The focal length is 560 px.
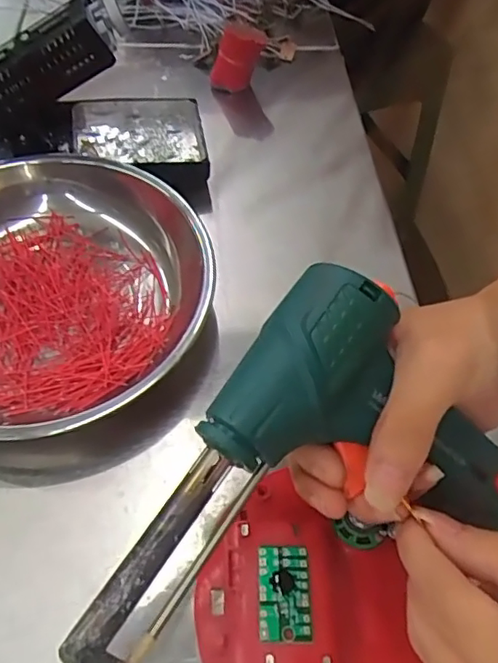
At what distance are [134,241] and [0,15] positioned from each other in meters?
0.322

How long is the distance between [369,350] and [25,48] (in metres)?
0.265

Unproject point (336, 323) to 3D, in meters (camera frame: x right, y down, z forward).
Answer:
(0.034, -0.003, 0.222)

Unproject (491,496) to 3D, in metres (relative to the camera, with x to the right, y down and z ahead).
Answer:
(0.107, 0.072, 0.258)

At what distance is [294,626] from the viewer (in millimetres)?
243

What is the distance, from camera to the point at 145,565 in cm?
20.3

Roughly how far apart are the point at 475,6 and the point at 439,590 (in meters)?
1.064

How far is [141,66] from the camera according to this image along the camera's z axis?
0.476 m

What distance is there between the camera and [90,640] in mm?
196

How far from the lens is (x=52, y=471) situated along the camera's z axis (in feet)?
1.051

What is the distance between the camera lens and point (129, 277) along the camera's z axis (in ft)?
1.170

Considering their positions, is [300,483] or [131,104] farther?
[131,104]

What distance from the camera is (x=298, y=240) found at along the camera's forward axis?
1.868ft

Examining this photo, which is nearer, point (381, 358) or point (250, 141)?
point (381, 358)

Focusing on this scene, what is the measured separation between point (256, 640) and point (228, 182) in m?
0.388

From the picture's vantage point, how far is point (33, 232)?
14.52 inches

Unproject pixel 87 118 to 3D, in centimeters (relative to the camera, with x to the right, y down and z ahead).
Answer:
(-12.2, -16.1, 41.3)

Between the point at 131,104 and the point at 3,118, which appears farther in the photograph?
the point at 131,104

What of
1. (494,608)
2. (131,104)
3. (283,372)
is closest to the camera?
(494,608)

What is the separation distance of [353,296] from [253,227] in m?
0.344

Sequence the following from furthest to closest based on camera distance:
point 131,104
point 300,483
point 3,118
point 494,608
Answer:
point 131,104 → point 3,118 → point 300,483 → point 494,608

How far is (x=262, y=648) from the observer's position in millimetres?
238

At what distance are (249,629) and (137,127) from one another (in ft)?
1.118
